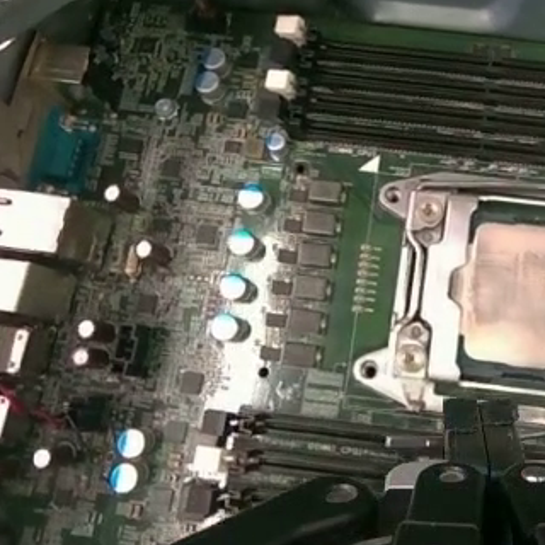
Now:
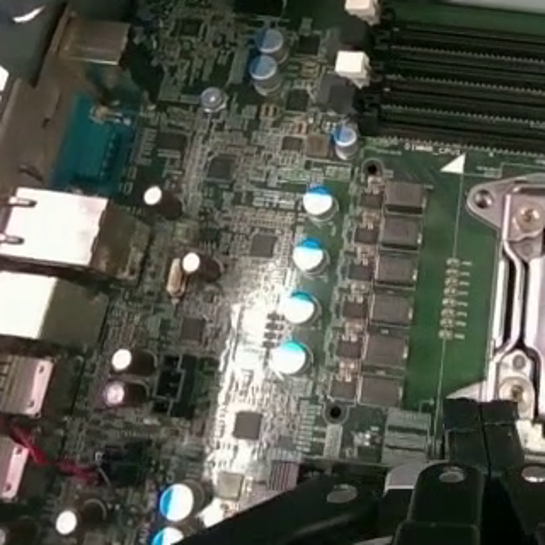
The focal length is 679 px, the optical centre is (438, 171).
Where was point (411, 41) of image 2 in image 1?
[336, 57]
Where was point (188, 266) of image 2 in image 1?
[141, 252]
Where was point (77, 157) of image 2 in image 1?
[48, 160]
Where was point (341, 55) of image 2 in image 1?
[270, 73]
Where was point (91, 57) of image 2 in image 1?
[57, 77]
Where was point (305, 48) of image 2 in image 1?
[247, 62]
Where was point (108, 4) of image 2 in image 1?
[75, 26]
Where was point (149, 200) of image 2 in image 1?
[108, 197]
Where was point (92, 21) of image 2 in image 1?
[59, 45]
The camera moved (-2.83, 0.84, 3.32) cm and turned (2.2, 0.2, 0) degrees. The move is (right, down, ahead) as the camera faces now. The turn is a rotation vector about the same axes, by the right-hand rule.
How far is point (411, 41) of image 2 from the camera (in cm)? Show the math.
In image 1: (336, 57)
Lens distortion: small
Without the rotation = (336, 57) rotated by (-2.2, -0.2, 0) degrees = (334, 84)
Shift in x = 334 - 411 = -77 px
Pixels from centre = 334 - 438 = -104 px
Depth = (focal length × move right - pixels from centre × move ahead) / shift = (679 × (-2.83) - (-104) × 3.32) / (-77) = (-1921.57 - (-345.28)) / (-77) = -1576.29 / (-77) = 20.5 cm
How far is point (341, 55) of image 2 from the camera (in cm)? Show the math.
In image 1: (270, 73)
Lens distortion: small
Without the rotation = (270, 73) rotated by (-2.2, -0.2, 0) degrees = (268, 99)
Shift in x = 268 - 341 = -73 px
Pixels from centre = 268 - 438 = -170 px
Depth = (focal length × move right - pixels from centre × move ahead) / shift = (679 × (-2.83) - (-170) × 3.32) / (-73) = (-1921.57 - (-564.4)) / (-73) = -1357.17 / (-73) = 18.6 cm
